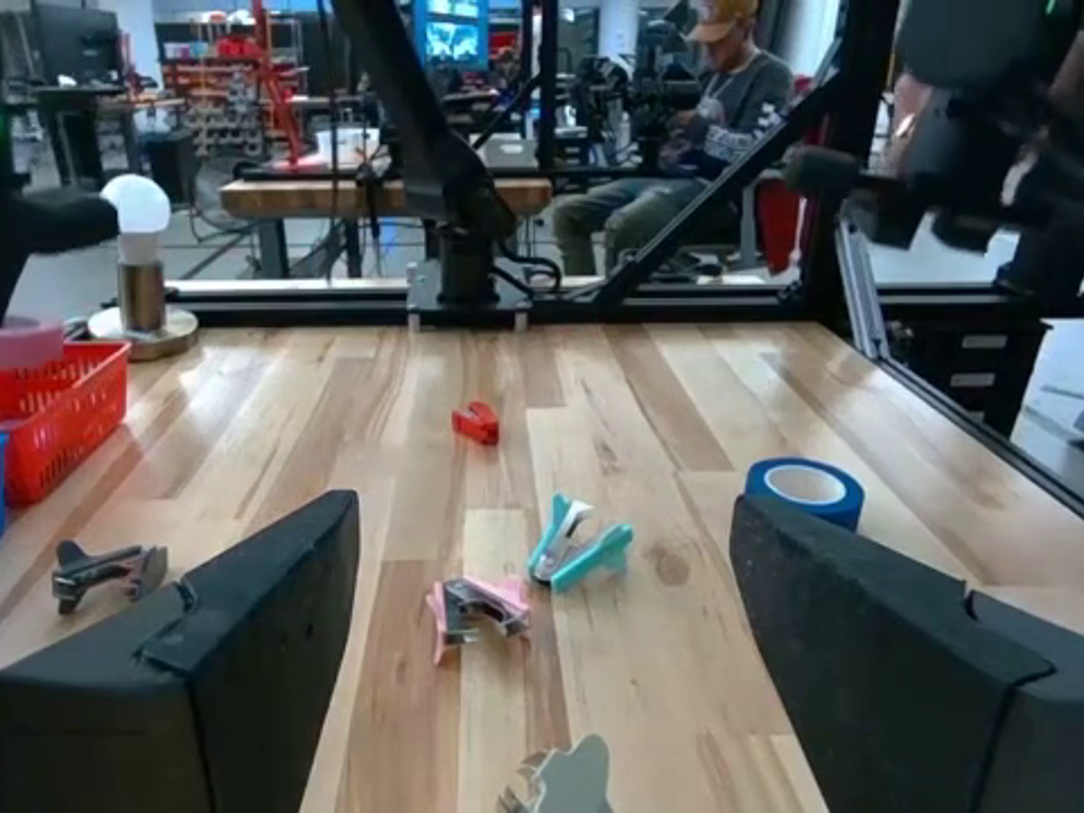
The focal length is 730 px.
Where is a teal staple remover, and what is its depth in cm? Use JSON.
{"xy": [565, 554], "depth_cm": 38.9}
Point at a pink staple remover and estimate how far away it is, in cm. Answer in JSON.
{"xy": [461, 599], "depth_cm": 34.7}
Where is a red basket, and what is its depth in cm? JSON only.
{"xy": [55, 405], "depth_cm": 45.6}
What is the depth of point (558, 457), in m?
0.497
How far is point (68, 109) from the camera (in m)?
3.686
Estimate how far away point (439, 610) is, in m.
0.345
